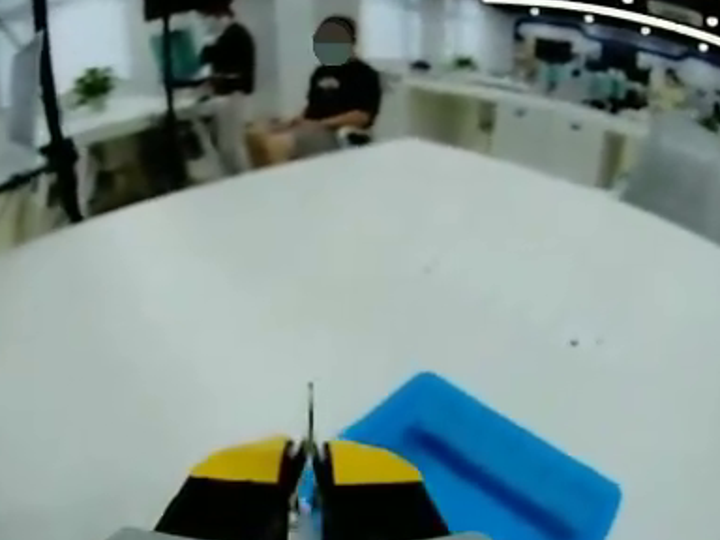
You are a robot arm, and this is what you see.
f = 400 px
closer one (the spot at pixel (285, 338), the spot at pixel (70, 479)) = The spot at pixel (70, 479).
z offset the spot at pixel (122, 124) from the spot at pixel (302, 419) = 1.4 meters.
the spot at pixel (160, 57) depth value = 1.5 meters.
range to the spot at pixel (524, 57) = 4.2 meters.
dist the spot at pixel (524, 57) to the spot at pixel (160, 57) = 4.4 meters.
